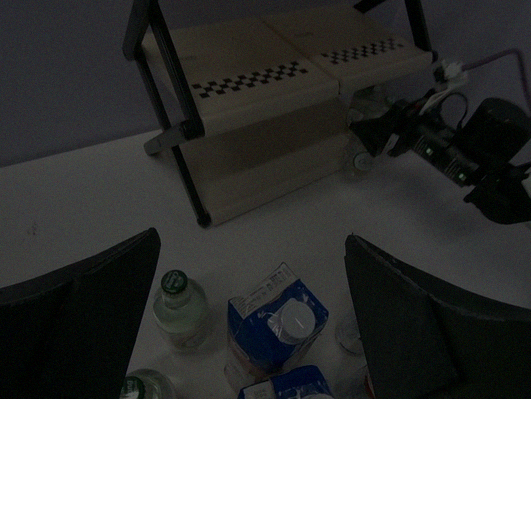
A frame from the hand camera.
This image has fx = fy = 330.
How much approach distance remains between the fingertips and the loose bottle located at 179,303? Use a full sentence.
Depth-wise, along the approach, the loose bottle located at 179,303 lies in front of the fingers by 54 mm.
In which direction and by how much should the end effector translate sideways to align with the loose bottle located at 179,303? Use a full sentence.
Taken left-right from the claw, the loose bottle located at 179,303 is located 86 mm to the left.
